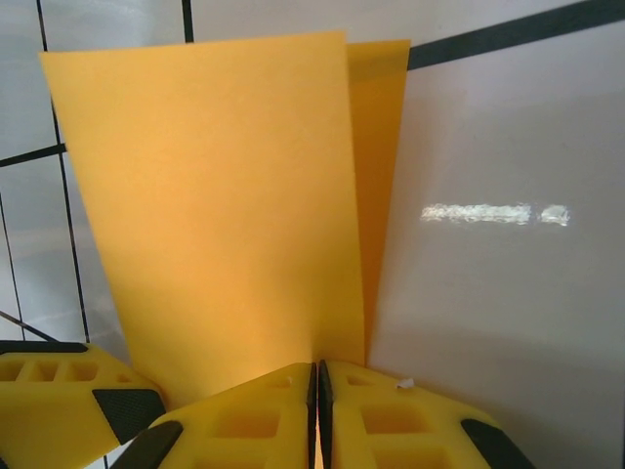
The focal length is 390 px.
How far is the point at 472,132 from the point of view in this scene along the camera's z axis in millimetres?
65

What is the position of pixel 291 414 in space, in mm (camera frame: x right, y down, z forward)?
(-4, 30, 65)

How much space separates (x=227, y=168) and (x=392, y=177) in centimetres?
4.0

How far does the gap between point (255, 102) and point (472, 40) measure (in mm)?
42

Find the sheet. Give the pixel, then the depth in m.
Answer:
(215, 194), 0.098 m

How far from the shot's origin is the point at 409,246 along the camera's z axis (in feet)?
0.248

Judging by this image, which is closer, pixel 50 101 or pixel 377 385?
pixel 377 385

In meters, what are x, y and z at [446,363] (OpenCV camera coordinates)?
(0.026, 0.024, 0.075)

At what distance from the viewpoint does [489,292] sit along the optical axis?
0.068m

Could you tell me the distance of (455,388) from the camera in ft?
0.243

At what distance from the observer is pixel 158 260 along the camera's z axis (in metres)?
0.120

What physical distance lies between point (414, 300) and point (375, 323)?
1.1cm

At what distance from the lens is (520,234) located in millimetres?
63

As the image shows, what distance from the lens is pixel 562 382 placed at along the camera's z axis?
0.063 m

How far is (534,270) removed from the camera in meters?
0.063

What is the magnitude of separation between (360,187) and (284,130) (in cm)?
2.0

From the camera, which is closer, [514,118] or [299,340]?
[514,118]

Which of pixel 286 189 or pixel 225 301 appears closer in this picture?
pixel 286 189
